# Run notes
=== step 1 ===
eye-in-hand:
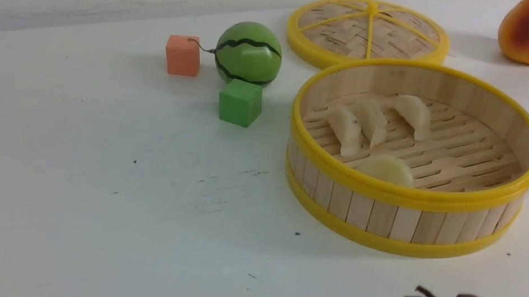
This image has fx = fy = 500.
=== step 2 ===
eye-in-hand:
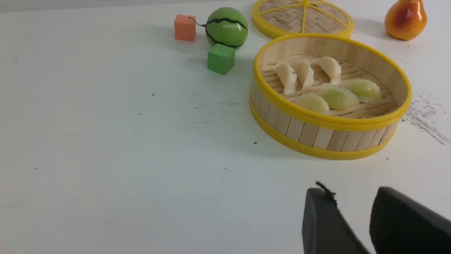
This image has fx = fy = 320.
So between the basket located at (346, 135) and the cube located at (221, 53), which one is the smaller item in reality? The cube.
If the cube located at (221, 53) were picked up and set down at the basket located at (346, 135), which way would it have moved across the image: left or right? Right.
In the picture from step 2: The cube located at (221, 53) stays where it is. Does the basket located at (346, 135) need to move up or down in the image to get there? Up.
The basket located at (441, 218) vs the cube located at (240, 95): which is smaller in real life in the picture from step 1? The cube.
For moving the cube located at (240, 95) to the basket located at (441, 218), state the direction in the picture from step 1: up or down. Down.
